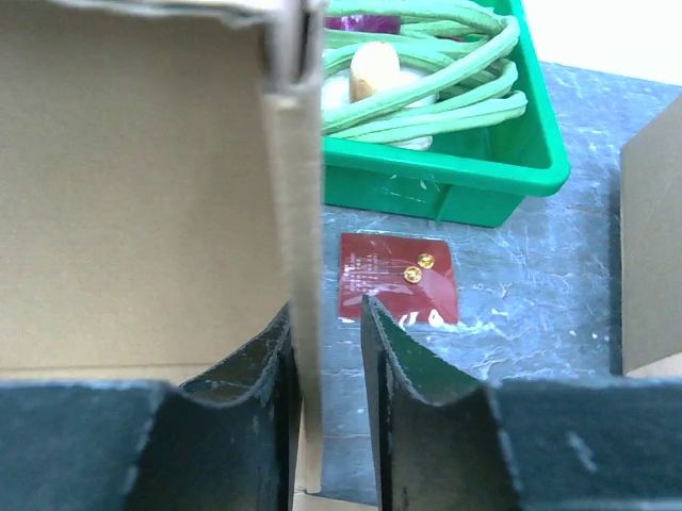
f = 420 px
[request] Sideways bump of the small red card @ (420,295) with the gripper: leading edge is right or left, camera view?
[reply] right
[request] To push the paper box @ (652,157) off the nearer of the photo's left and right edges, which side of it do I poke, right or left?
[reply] left
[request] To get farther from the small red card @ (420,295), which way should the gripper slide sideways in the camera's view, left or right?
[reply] left
